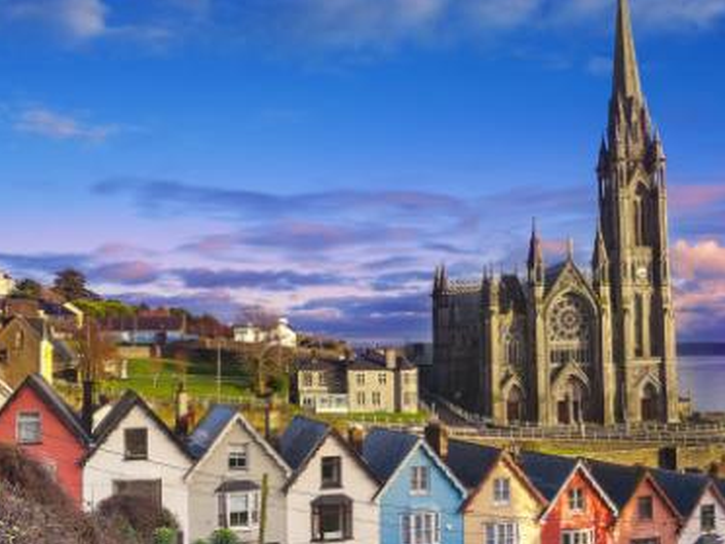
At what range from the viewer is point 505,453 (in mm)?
37198

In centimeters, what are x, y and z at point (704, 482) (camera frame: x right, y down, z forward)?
(1542, 950, 4005)

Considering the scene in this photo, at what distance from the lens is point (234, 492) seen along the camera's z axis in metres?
34.6

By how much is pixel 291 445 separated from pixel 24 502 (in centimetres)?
3030

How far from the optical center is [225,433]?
34.5m

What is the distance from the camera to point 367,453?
1576 inches

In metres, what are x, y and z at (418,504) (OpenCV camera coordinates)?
(2.26, 9.43, 36.28)

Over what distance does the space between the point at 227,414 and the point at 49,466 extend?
7.64 meters

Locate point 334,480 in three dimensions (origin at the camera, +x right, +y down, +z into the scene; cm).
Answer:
(-112, 831, 3562)

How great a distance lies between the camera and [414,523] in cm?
3611

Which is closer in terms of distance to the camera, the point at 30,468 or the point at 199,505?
the point at 30,468

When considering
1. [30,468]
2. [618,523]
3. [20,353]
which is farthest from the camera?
[20,353]

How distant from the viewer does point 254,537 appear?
34185mm

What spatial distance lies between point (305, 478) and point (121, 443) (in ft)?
23.4

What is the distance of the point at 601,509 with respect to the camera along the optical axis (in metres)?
38.7

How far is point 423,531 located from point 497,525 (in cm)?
322

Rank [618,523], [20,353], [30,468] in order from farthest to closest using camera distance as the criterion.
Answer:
[20,353]
[618,523]
[30,468]

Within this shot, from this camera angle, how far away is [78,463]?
33.9 m

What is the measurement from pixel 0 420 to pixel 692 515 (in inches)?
1159

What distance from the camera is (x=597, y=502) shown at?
1522 inches

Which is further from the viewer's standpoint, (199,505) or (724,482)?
(724,482)

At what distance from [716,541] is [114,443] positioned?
2649 centimetres

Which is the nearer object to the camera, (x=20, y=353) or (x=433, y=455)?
(x=433, y=455)
